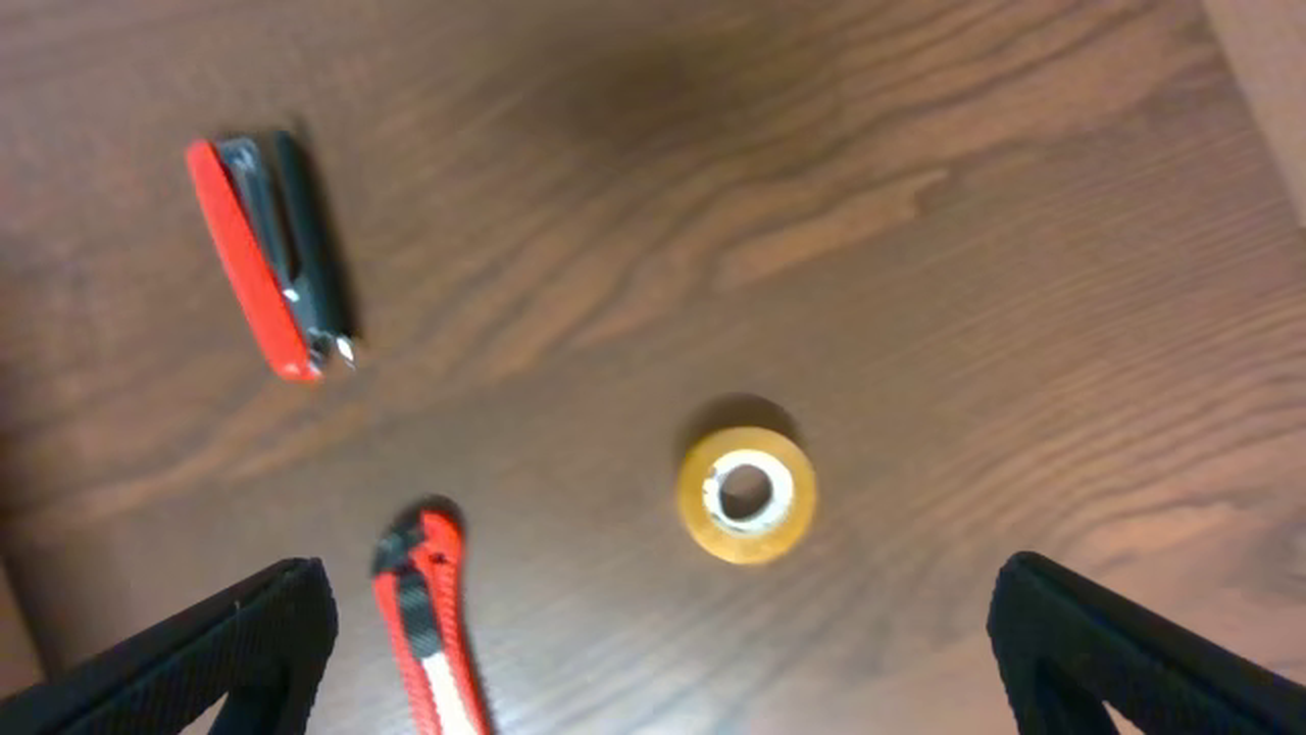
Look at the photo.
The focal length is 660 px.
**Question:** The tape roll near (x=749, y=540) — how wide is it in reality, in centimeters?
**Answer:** About 5.6 centimeters.

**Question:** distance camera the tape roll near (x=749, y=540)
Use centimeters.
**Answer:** About 26.7 centimeters.

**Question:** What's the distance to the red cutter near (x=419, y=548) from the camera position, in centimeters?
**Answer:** About 26.6 centimeters.

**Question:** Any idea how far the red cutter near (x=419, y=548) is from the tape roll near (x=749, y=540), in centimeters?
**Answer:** About 13.3 centimeters.

